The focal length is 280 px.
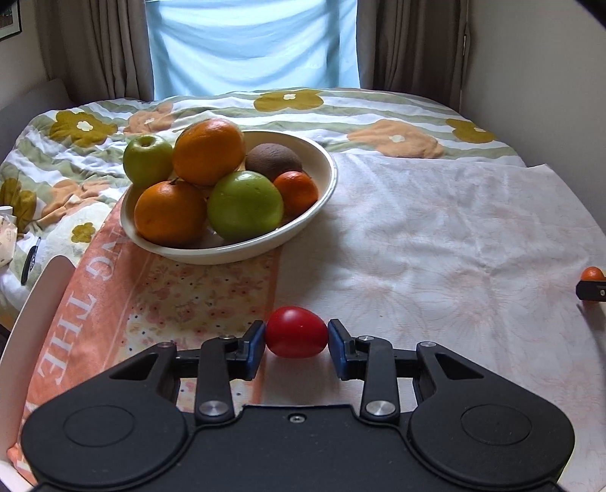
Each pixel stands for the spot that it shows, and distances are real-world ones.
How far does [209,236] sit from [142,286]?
6.9 cm

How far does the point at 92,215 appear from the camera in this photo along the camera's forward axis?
555 mm

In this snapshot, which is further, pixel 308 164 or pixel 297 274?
pixel 308 164

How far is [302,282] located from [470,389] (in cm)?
14.7

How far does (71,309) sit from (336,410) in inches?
8.90

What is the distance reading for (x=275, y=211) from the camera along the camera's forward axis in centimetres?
19.7

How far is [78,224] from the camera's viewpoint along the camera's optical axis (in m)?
0.524

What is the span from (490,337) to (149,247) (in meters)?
0.251

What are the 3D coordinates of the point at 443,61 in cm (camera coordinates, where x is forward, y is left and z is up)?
(103.5, -75.9, 104.7)

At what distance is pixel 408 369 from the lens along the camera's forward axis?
0.095 metres

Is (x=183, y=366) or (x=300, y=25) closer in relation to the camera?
(x=183, y=366)

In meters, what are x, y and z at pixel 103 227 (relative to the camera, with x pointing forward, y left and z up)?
(0.233, 0.193, 0.036)

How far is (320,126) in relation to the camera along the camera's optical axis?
0.804m

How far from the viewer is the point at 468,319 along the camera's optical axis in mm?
173

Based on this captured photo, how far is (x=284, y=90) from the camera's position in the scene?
1041 millimetres

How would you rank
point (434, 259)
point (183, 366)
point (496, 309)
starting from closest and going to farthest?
1. point (183, 366)
2. point (496, 309)
3. point (434, 259)

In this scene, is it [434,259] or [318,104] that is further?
[318,104]

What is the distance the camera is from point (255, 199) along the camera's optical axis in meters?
0.189

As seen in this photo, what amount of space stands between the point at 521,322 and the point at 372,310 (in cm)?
12.8

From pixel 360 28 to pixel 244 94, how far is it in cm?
68.4

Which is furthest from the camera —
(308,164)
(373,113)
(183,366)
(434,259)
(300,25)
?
(300,25)

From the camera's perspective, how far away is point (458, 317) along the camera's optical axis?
17.4 cm

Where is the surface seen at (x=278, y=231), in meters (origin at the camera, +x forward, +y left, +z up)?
(0.183, 0.012, 0.021)
